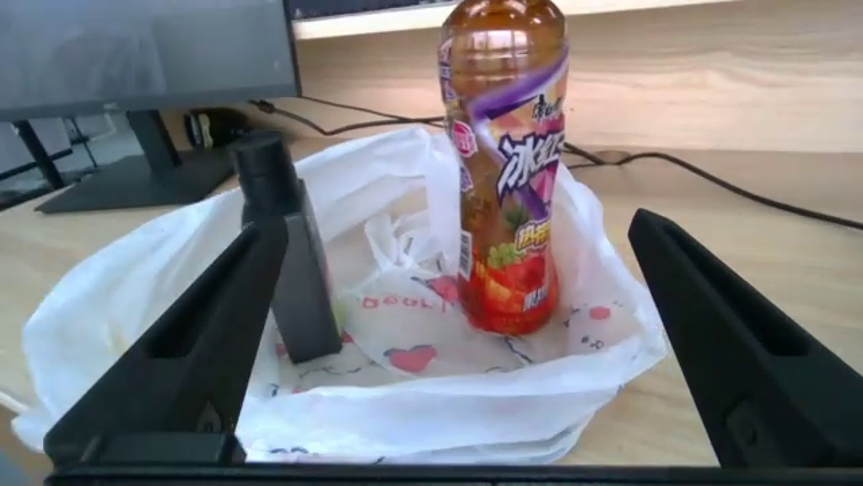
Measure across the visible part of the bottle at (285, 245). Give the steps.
True size ≈ 13.9 cm
Edge pixels: (252, 134), (319, 356)
Size in pixels = √((319 - 252)² + (356 - 134)²) = 232 px
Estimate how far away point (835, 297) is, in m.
0.284
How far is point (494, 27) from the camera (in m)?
0.197
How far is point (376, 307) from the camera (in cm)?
32.2
